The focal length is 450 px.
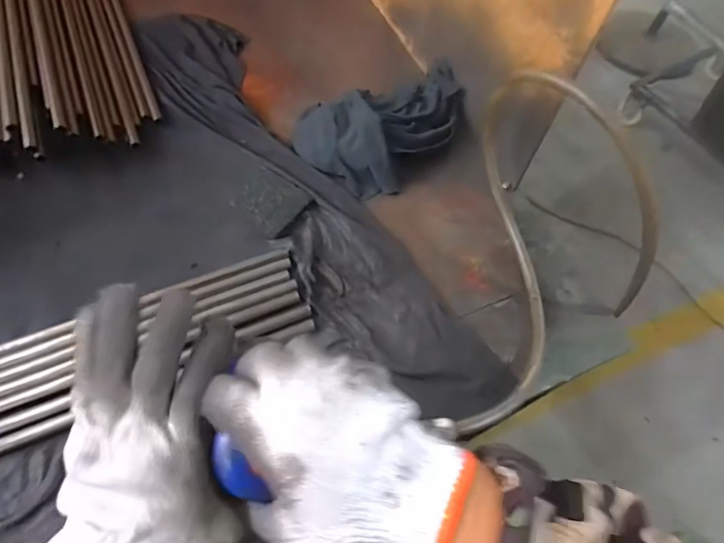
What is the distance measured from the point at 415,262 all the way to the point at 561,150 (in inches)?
46.62

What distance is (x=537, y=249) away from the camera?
53.1 cm

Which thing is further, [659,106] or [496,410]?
[659,106]

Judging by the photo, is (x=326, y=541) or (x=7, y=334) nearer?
(x=326, y=541)

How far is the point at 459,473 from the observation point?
0.833 feet

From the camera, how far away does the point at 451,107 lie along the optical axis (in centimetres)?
60.4

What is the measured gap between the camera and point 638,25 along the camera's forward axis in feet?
5.483

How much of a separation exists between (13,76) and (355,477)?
2.042ft

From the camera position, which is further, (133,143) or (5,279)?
(133,143)

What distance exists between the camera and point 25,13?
61.3 centimetres

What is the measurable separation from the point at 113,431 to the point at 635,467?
1178 mm

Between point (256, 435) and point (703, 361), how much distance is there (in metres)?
1.308

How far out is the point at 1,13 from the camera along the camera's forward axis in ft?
2.003

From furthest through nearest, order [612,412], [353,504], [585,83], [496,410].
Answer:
1. [585,83]
2. [612,412]
3. [496,410]
4. [353,504]

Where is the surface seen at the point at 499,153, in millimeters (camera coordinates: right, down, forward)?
(164, -141, 542)

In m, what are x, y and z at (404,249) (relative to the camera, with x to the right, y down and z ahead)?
(0.048, -0.025, 0.522)

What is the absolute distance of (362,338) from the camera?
1.548 feet

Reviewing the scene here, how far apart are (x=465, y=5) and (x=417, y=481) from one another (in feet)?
1.764

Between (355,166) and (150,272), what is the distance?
0.263 metres

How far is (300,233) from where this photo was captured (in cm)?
52.7

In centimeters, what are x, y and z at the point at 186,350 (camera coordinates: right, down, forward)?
(-11.2, 5.0, 28.9)

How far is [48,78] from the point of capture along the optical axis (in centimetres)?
55.9

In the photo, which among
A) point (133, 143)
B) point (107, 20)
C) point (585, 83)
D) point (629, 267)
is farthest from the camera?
point (585, 83)
